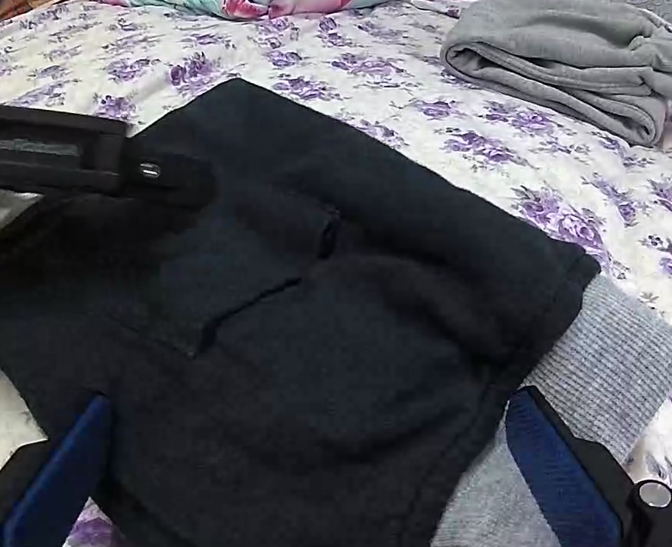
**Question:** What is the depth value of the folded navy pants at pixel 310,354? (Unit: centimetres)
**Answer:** 11.4 centimetres

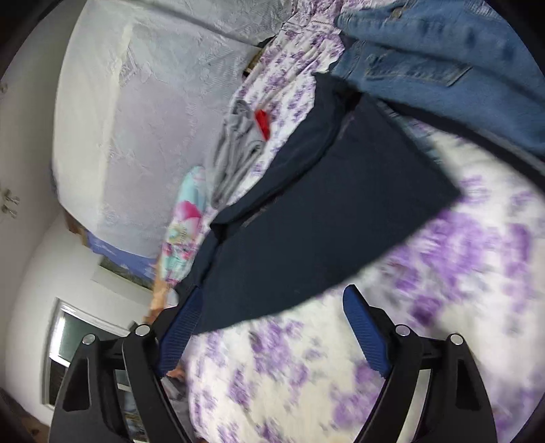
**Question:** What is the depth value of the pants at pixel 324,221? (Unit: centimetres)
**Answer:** 16.9 centimetres

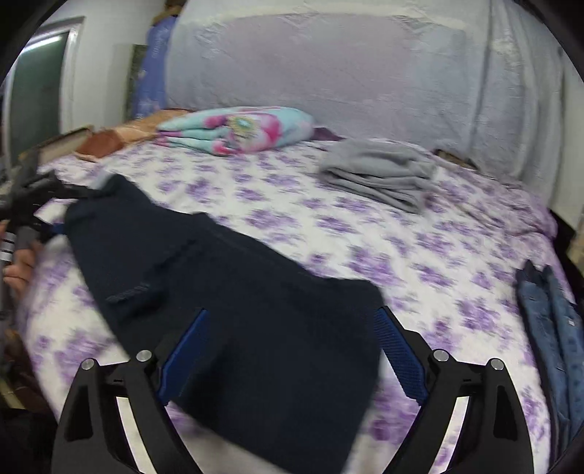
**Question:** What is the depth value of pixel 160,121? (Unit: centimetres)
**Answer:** 71.9 centimetres

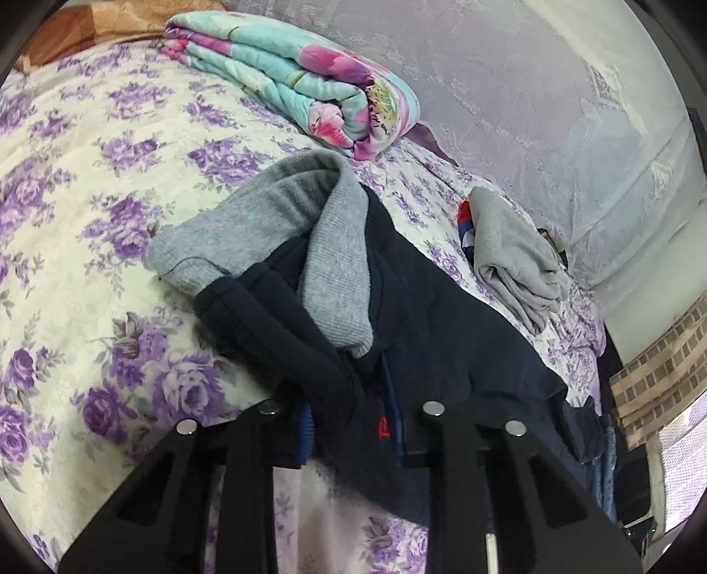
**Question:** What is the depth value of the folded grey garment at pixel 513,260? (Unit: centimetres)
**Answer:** 36.4 centimetres

